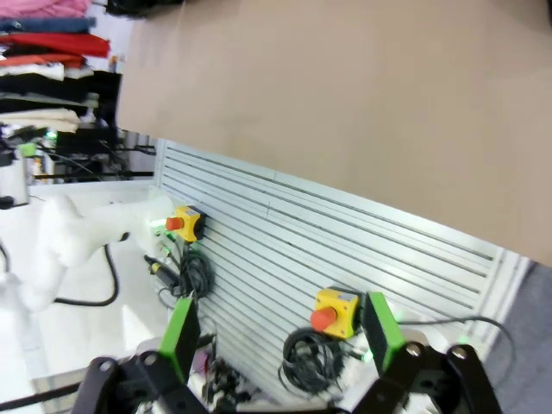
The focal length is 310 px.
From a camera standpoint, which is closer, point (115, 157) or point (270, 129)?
point (270, 129)

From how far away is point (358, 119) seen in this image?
1.350 feet

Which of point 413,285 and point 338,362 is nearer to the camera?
point 413,285

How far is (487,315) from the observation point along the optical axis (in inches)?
16.64

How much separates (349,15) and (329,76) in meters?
0.102

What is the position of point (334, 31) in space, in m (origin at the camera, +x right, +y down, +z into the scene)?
(0.088, -0.275, 0.414)

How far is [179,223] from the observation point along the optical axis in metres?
0.824

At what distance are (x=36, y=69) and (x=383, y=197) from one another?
1.925 metres

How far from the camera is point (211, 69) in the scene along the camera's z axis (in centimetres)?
59.2

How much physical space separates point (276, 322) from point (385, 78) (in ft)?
1.931

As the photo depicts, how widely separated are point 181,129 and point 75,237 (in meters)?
0.384

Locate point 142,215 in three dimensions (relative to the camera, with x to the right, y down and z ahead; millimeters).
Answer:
(-393, 6, 867)

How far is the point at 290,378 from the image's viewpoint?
66.9 centimetres

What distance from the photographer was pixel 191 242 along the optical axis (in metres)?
0.905

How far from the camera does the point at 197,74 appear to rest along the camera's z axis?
62.3 centimetres

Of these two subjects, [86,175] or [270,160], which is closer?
[270,160]

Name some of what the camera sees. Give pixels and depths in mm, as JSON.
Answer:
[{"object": "slatted metal panel", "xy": [345, 250], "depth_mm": 597}]

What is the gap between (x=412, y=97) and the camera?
359mm
